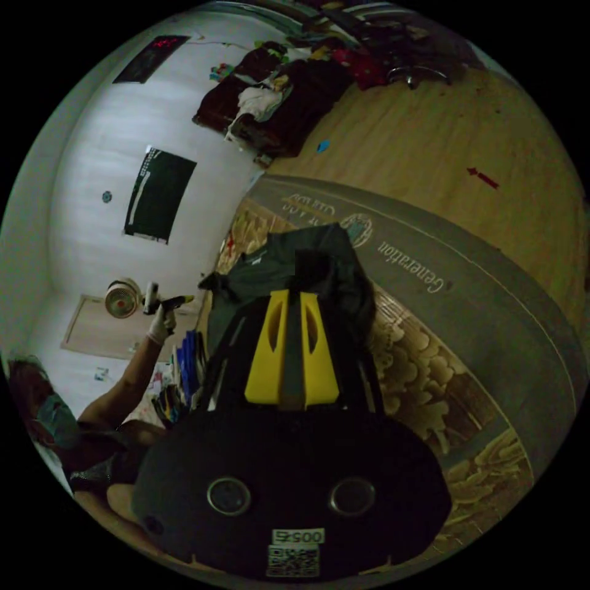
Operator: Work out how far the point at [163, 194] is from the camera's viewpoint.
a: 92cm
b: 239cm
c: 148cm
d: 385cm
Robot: c: 148cm
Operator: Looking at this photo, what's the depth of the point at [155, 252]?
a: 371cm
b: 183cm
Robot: b: 183cm
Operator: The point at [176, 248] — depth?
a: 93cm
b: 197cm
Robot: b: 197cm
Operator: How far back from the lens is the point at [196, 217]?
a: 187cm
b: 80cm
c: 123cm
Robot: a: 187cm
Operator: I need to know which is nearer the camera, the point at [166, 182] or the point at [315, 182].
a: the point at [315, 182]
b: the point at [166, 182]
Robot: a: the point at [315, 182]
